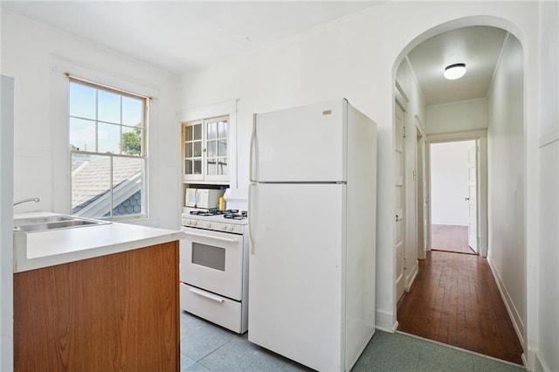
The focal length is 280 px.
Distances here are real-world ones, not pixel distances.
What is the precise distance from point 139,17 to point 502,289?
4.63m

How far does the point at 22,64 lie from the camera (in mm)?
2486

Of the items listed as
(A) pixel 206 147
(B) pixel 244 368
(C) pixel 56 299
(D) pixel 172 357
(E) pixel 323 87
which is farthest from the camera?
(A) pixel 206 147

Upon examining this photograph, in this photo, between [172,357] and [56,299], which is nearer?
[56,299]

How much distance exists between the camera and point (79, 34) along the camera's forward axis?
2809 millimetres

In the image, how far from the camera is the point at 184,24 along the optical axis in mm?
2584

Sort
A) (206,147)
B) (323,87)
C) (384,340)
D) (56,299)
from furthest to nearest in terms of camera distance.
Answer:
(206,147) → (323,87) → (384,340) → (56,299)

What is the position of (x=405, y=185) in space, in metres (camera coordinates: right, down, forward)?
(1.44, 0.00, 3.15)

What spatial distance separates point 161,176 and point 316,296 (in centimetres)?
274

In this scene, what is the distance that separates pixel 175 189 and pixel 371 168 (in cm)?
273

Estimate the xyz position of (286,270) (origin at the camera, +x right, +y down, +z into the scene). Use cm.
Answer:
(5, 57, 187)

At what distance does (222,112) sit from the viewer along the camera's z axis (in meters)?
3.37

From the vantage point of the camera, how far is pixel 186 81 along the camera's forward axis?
12.3ft

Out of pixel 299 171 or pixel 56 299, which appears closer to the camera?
pixel 56 299

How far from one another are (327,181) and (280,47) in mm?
1854

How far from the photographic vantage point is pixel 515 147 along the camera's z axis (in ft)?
8.07

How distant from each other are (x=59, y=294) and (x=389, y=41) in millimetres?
2646

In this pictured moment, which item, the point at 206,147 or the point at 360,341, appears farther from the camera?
the point at 206,147

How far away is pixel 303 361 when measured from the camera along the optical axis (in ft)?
5.86

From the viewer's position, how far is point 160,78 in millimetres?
3615

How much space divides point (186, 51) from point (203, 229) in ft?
6.74

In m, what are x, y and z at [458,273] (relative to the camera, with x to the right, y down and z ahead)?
(2.50, 1.22, 3.85)

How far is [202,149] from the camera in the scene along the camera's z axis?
11.9 feet
